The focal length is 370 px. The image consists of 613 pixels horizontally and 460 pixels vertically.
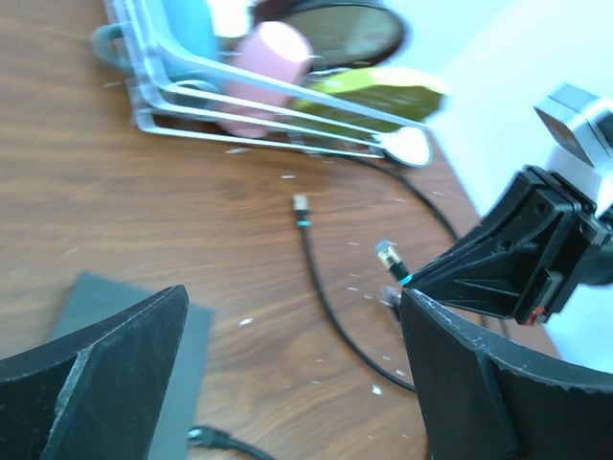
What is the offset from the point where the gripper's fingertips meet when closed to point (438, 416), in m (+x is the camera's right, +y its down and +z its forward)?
(0.043, 0.027, -0.044)

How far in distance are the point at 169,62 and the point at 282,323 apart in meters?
0.254

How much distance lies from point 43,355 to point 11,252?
228 millimetres

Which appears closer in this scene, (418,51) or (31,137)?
(31,137)

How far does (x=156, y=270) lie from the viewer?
12.16 inches

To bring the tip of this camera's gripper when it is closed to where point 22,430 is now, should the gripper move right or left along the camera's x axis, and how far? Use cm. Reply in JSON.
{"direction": "left", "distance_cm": 4.1}

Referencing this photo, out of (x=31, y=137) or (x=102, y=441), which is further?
(x=31, y=137)

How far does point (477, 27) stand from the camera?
0.824 meters

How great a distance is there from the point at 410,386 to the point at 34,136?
43.6 cm

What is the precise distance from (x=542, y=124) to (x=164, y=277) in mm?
801

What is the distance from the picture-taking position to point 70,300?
23.8 centimetres

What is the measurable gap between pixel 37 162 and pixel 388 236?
419mm

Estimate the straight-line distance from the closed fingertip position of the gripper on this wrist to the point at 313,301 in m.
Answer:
0.254

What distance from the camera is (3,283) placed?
0.793ft

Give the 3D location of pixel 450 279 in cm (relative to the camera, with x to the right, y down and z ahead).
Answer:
(10.1, 3.4, 27.2)

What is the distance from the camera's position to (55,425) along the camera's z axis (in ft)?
0.232

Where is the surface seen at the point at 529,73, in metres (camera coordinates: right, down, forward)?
(0.458, -0.338, 0.781)

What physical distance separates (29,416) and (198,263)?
27.7 cm

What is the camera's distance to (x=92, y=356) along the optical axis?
0.082 meters

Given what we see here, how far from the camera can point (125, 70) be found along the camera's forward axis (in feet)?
1.286

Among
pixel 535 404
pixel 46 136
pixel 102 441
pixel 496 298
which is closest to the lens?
pixel 535 404

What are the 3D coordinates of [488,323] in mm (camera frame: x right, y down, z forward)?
(284, 146, 601)

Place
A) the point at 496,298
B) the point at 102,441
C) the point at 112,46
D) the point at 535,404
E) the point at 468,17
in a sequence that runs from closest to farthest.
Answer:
the point at 535,404, the point at 102,441, the point at 496,298, the point at 112,46, the point at 468,17

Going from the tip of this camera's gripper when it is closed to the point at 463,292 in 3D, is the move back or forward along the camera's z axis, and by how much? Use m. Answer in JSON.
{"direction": "forward", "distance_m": 0.131}

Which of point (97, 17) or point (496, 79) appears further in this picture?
point (496, 79)

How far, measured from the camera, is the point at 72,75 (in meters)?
0.350

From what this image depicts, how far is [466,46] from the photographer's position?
2.867ft
